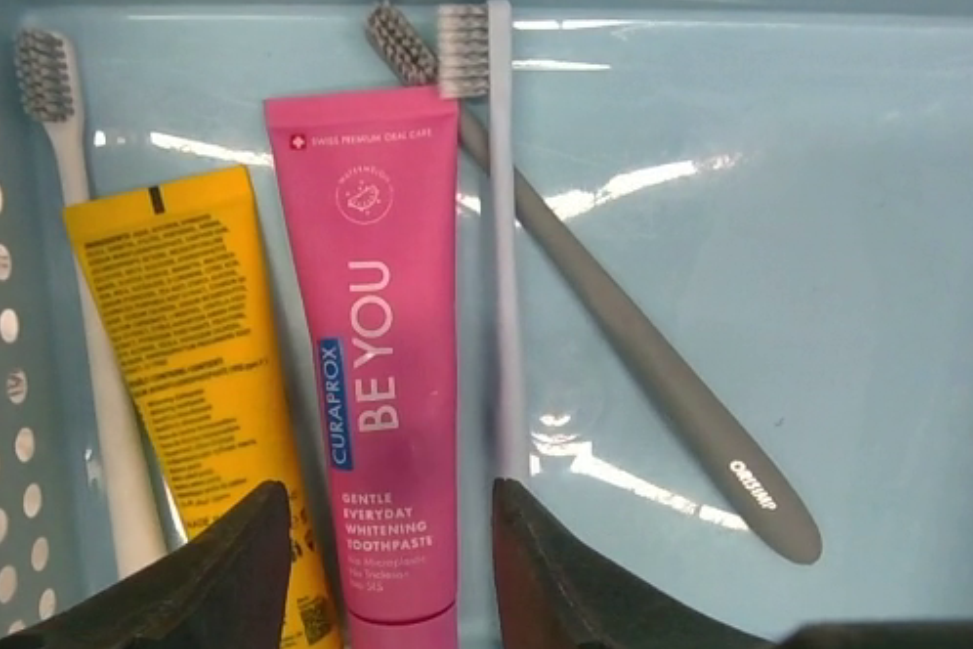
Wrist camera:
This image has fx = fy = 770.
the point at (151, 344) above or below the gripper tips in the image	above
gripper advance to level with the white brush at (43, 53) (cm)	9.0
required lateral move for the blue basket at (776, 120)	right
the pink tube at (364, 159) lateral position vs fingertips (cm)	left 0.7
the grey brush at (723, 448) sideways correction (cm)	right 8.6
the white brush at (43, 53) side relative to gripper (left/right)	left
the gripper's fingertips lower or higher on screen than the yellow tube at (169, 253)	lower
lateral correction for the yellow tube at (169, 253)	left
